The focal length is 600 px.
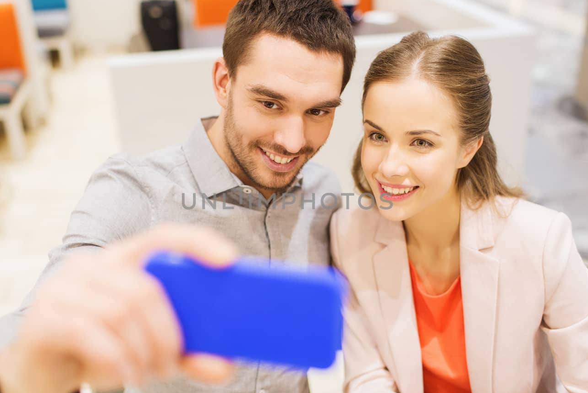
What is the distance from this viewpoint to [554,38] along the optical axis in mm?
7204

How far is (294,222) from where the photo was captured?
1.31 metres

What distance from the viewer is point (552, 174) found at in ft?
13.5

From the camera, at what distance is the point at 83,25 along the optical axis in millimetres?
7531

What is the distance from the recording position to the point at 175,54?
2740 mm

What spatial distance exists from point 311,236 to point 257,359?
2.83ft

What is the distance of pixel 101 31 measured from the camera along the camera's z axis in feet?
25.0

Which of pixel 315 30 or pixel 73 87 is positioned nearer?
pixel 315 30

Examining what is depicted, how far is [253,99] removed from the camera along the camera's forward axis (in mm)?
1179

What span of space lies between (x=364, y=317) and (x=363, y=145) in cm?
39

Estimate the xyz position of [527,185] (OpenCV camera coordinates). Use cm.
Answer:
(151, -7, 392)

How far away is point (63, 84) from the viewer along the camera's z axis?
6377 mm

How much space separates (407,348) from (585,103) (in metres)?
4.53

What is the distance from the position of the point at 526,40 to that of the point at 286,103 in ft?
7.42

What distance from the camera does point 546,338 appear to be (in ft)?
4.27

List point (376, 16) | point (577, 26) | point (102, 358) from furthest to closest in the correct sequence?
point (577, 26) → point (376, 16) → point (102, 358)

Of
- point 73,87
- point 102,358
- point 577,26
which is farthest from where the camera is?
point 577,26

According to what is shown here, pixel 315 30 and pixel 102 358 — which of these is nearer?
pixel 102 358

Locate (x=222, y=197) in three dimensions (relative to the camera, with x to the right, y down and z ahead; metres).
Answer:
(-0.15, 0.00, 1.27)

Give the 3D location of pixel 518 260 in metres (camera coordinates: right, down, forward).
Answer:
(0.45, 0.13, 1.22)

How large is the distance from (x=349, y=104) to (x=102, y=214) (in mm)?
1857

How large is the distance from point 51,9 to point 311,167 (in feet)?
22.2
